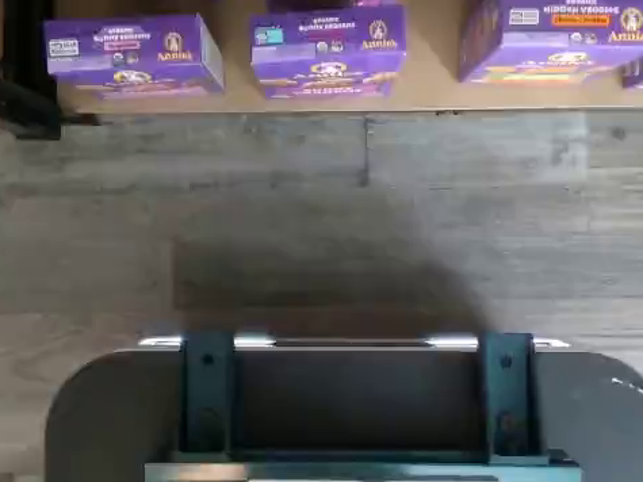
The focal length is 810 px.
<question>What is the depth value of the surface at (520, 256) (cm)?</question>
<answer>It's roughly 103.1 centimeters from the lens.</answer>
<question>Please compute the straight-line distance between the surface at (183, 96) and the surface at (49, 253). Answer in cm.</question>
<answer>Straight line: 27.5 centimeters.</answer>
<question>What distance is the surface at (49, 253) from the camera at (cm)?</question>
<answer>103.4 centimeters.</answer>
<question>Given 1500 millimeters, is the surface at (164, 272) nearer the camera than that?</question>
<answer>yes</answer>
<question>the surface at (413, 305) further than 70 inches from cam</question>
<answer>no</answer>
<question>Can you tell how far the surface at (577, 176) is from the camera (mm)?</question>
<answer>About 1029 millimeters.</answer>
